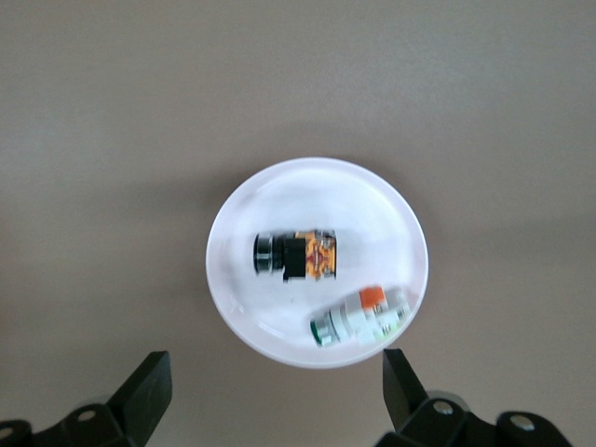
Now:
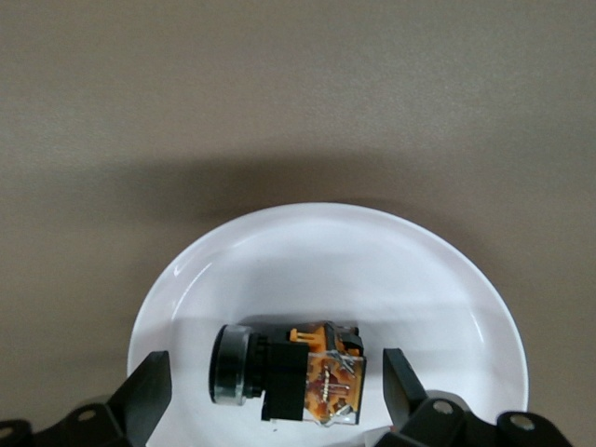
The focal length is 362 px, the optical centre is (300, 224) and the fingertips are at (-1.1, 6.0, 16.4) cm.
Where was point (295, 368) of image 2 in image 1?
[299, 249]
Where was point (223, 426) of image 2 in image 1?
[263, 291]
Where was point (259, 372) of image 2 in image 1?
[280, 253]
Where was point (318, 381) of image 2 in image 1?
[312, 256]
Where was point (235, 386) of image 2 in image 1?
[268, 264]
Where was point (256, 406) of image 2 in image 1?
[280, 274]
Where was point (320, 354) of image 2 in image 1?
[312, 240]
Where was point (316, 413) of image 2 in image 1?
[312, 274]
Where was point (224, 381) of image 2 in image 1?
[262, 262]
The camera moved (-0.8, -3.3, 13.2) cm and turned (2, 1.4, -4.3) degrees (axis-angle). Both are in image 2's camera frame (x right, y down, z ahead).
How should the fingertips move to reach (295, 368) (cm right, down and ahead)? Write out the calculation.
Match in image 1: (299, 249)
Lens distortion: small
With the camera's turn undone = (299, 249) rotated by (-2, -1.4, 4.3) degrees = (288, 261)
Shift in y = 261 - 368 = -107 px
Pixels from centre = 261 - 224 = 37 px
Depth = (focal length × move down - pixels from centre × move ahead) / shift = (362 × (-3.3) - 37 × 13.2) / (-107) = (-1194.6 - 488.4) / (-107) = -1683 / (-107) = 15.7 cm
Right of the camera = (x - centre x) × depth / focal length = (295 - 300) × 15.7 / 362 = -0.2 cm
Down from the camera = (y - centre y) × depth / focal length = (368 - 224) × 15.7 / 362 = 6.2 cm
From the fingertips = (right, down, depth) - fingertips = (-0.2, 6.2, 15.7) - (-1.1, 6.0, 16.4) = (0.9, 0.2, -0.7) cm
If I closed now, would that point be between the fingertips? yes
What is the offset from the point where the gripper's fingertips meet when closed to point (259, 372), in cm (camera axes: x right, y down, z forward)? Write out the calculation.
Match in image 1: (280, 253)
Lens distortion: small
With the camera's turn undone = (280, 253) rotated by (-2, -1.4, 4.3) degrees = (268, 264)
Shift in y = 264 - 372 = -108 px
Pixels from centre = 264 - 224 = 40 px
Depth = (focal length × move down - pixels from centre × move ahead) / shift = (362 × (-3.3) - 40 × 13.2) / (-108) = (-1194.6 - 528) / (-108) = -1722.6 / (-108) = 15.9 cm
Right of the camera = (x - centre x) × depth / focal length = (259 - 300) × 15.9 / 362 = -1.8 cm
Down from the camera = (y - centre y) × depth / focal length = (372 - 224) × 15.9 / 362 = 6.5 cm
From the fingertips = (right, down, depth) - fingertips = (-1.8, 6.5, 15.9) - (-1.1, 6.0, 16.4) = (-0.7, 0.5, -0.5) cm
If I closed now, would that point be between the fingertips? yes
